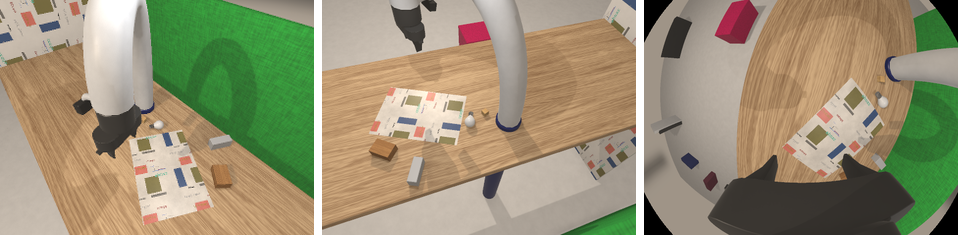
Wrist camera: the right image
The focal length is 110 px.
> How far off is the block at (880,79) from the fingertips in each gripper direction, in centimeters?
22.7 cm right / 12.4 cm up / 17.6 cm forward.
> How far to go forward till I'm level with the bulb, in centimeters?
About 16.8 cm.
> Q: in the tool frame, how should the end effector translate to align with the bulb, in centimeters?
22.7 cm right / 5.9 cm up.
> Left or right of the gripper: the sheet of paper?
Right.
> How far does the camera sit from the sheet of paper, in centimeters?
About 31.2 cm.
